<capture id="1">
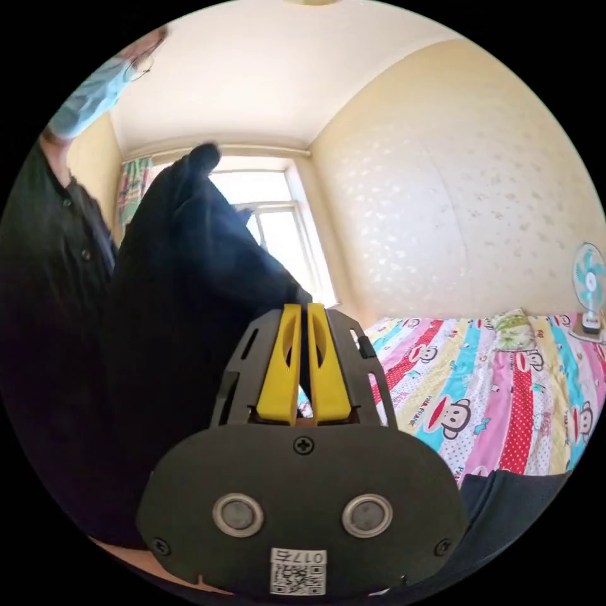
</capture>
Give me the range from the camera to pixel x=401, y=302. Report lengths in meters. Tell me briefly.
Looks like 1.61 meters.

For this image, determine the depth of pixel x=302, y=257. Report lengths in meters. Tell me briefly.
Somewhere near 2.18 meters.

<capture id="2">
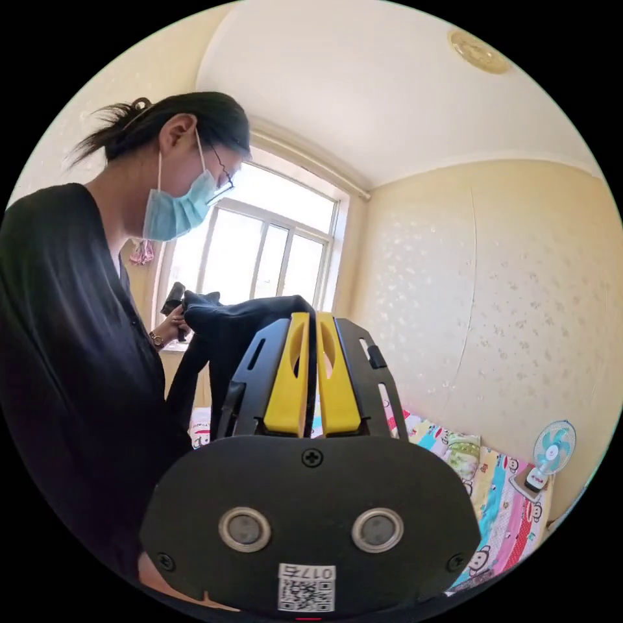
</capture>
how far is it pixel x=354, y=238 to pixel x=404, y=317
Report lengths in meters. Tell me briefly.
Roughly 1.13 meters.

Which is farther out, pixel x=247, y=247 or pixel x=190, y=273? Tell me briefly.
Pixel x=247, y=247.

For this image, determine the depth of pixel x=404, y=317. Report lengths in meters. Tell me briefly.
Somewhere near 1.65 meters.

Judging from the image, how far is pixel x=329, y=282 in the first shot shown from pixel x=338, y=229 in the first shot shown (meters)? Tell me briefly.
That's roughly 0.67 meters.

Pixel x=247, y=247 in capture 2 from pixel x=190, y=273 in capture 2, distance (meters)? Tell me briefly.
That's roughly 0.60 meters.

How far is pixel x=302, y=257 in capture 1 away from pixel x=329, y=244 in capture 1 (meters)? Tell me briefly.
I'd say 0.37 meters.

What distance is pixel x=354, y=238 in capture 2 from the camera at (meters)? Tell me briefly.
I'd estimate 2.06 meters.

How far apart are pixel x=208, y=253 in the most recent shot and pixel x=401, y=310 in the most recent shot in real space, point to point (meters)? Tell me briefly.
I'd say 1.94 meters.

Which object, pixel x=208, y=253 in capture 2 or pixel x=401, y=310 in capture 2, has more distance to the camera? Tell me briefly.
My answer is pixel x=401, y=310 in capture 2.

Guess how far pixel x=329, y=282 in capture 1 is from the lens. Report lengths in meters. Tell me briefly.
It's about 2.04 meters away.

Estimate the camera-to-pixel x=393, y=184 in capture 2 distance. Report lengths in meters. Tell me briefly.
That's 1.71 meters.

